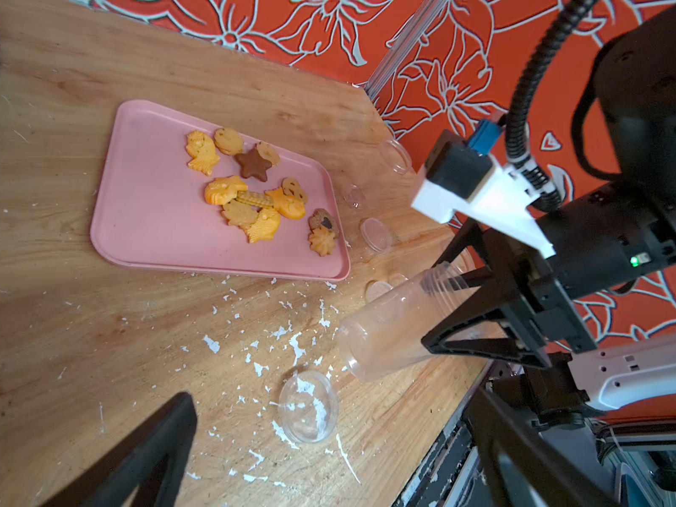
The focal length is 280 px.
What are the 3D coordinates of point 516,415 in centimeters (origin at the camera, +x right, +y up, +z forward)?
(5.0, -4.3, 8.3)

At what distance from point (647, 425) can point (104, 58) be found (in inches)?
45.54

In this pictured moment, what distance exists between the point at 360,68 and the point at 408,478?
894 millimetres

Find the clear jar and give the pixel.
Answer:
(385, 338)

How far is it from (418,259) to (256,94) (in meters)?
0.432

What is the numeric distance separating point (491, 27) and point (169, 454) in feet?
2.942

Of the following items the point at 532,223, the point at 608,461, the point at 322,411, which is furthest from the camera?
the point at 608,461

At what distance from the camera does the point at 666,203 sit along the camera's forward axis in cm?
16.5

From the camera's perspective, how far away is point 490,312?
19.7cm

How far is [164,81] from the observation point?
0.405 meters

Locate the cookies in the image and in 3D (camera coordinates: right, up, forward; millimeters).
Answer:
[245, 193], at (-123, 75, 370)

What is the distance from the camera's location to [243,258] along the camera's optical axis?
0.346 m

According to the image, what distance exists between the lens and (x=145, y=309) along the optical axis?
0.264m

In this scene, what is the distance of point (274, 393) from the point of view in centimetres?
29.9

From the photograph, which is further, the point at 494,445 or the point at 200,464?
the point at 200,464

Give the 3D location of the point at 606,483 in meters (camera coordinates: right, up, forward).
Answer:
(0.530, -0.426, 0.587)

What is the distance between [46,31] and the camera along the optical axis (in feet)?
1.084

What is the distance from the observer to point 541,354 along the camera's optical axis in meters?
0.202

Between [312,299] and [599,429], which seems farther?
[599,429]
